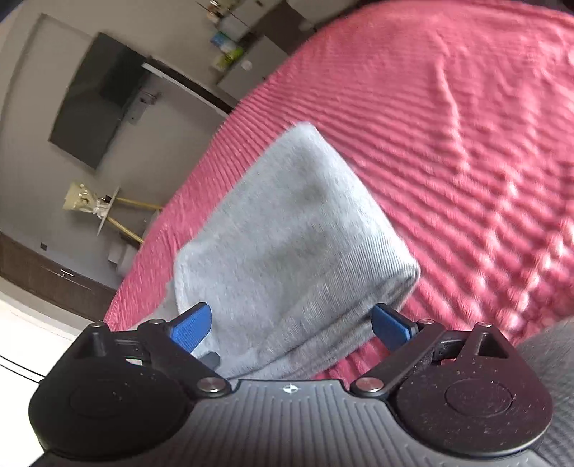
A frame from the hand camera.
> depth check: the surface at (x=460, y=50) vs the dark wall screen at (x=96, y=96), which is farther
the dark wall screen at (x=96, y=96)
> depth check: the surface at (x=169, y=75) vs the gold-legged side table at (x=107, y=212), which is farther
the gold-legged side table at (x=107, y=212)
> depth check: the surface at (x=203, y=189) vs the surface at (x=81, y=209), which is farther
the surface at (x=81, y=209)
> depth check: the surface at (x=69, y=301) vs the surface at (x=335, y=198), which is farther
the surface at (x=69, y=301)
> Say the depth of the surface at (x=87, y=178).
1.79m
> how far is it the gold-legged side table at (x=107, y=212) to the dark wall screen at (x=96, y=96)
0.92m
